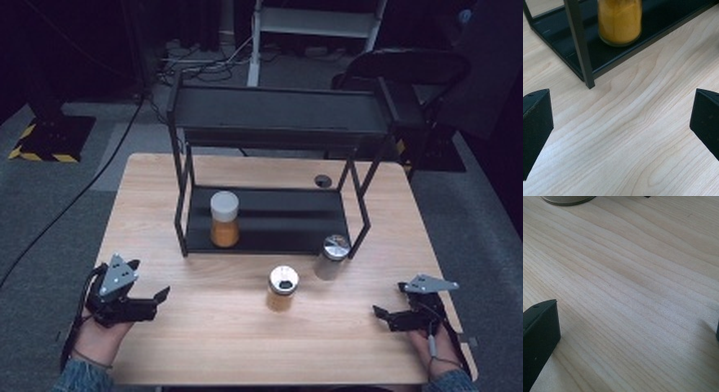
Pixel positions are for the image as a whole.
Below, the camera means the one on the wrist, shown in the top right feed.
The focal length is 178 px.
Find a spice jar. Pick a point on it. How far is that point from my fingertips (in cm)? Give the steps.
Where the fingertips would meet: pixel (623, 110), depth ≈ 11.4 cm
Spice jar: pixel (619, 21), depth ≈ 25.2 cm
Ahead = object depth - fingertip depth = 25.2 - 11.4 = 13.8 cm
Right of the fingertips ≈ 0.7 cm
Down from the fingertips ≈ -11.8 cm
Distance = √(ahead² + right² + down²) = √(13.8² + 0.7² + (-11.8)²) = 18.2 cm
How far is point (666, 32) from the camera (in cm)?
30.7
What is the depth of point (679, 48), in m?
0.28
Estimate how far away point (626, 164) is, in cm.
17.9
